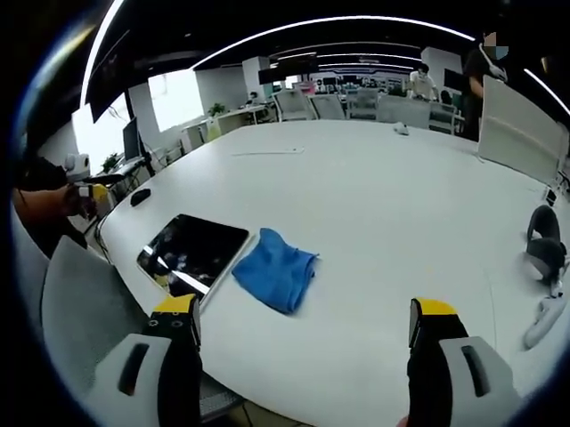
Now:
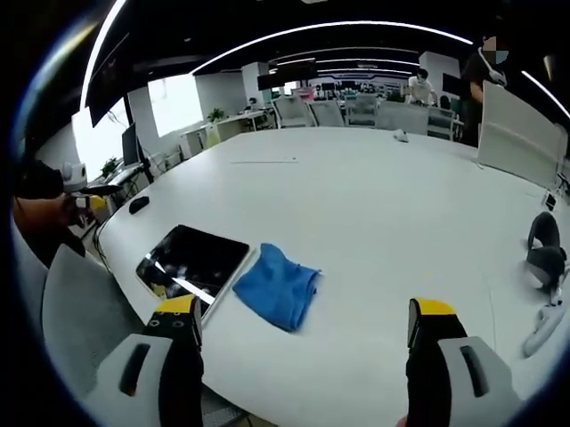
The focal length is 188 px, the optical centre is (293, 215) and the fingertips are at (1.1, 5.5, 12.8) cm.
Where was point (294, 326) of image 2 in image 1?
[291, 309]
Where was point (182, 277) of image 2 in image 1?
[182, 263]
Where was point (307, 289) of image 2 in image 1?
[305, 272]
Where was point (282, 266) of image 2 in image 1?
[281, 251]
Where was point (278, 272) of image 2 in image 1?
[276, 257]
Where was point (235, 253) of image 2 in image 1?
[235, 240]
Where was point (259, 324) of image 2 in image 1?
[257, 307]
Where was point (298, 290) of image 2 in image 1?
[297, 273]
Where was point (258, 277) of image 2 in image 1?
[257, 261]
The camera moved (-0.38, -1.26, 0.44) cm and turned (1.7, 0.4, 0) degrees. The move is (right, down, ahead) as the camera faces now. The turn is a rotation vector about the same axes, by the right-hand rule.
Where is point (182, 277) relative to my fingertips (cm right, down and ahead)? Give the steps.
Same point in image 1: (182, 263)
Lens distortion: too large to triangulate
Estimated depth ≈ 25.0 cm
Right of the camera ≈ -17.8 cm
Down from the camera ≈ 9.8 cm
From the fingertips = (right, down, depth) − fingertips = (-17.8, 9.8, 25.0) − (1.1, 5.5, 12.8) = (-18.9, 4.3, 12.2) cm
Between the fingers? no
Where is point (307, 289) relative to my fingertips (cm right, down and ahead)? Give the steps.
Same point in image 1: (305, 272)
Lens distortion: too large to triangulate
Estimated depth ≈ 21.2 cm
Right of the camera ≈ 1.7 cm
Down from the camera ≈ 8.8 cm
From the fingertips = (right, down, depth) − fingertips = (1.7, 8.8, 21.2) − (1.1, 5.5, 12.8) = (0.6, 3.3, 8.4) cm
Between the fingers? no
